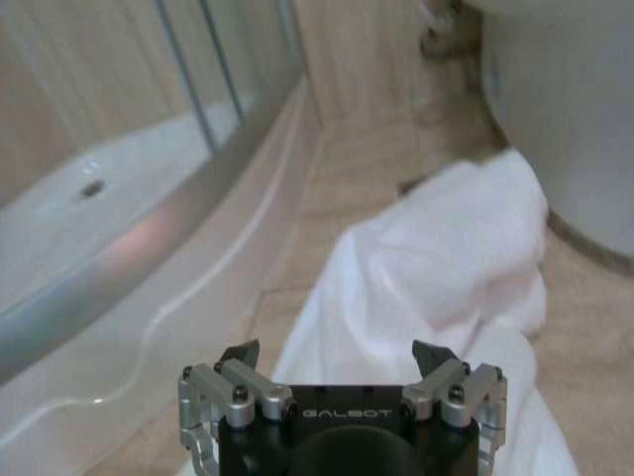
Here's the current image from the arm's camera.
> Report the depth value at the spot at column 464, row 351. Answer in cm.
32.9 centimetres
